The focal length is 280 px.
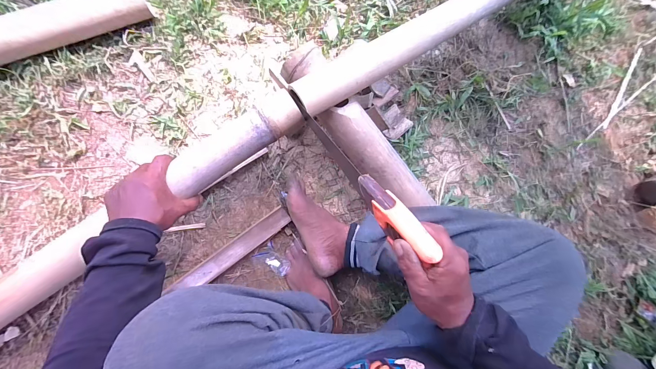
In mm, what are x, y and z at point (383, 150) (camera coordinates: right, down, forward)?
(106, -65, 531)

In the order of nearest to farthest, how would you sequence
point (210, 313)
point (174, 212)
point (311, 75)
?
point (210, 313)
point (174, 212)
point (311, 75)

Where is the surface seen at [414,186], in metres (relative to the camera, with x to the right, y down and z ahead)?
(0.169, 0.004, 0.545)

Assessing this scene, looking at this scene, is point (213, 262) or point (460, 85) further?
point (460, 85)

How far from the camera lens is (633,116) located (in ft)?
2.516

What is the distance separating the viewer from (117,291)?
1.089 feet

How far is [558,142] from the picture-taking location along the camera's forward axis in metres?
0.712

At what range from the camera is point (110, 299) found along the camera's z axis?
12.84 inches

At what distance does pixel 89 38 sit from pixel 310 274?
2.297ft

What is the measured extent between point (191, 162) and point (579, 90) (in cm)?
97.7

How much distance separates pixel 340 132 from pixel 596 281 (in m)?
0.766

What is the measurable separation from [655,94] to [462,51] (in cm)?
58.9

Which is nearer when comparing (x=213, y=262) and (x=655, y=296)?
(x=213, y=262)

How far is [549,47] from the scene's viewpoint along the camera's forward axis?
73.2cm

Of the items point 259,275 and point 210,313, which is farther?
point 259,275

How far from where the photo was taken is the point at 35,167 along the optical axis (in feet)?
1.944

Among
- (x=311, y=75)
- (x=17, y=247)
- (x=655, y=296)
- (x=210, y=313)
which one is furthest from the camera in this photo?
(x=655, y=296)

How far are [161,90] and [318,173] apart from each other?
1.307 ft

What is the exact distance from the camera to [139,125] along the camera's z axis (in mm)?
617

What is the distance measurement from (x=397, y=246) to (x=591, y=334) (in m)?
0.749

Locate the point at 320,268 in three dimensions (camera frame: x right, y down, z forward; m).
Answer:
(-0.014, 0.168, 0.553)

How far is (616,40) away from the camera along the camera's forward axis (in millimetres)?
770

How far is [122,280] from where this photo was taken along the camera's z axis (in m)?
0.341
